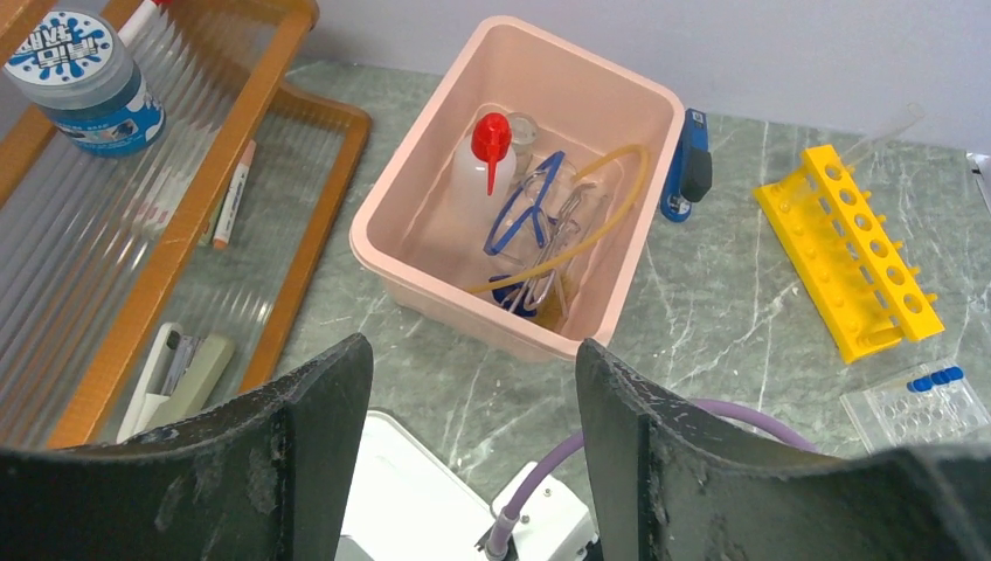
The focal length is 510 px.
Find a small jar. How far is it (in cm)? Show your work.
Position in the image: (74, 70)
Opposite edges: (54, 124), (127, 50)
Apparent span = √((127 - 54)² + (124 - 50)²) = 104 px
Physical span ≈ 6.6 cm
Depth = focal length · physical span / apparent span = 510 · 6.6 / 104 = 32.4 cm
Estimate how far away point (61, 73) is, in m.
0.297
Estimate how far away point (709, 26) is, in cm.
56.3
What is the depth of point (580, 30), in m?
0.574
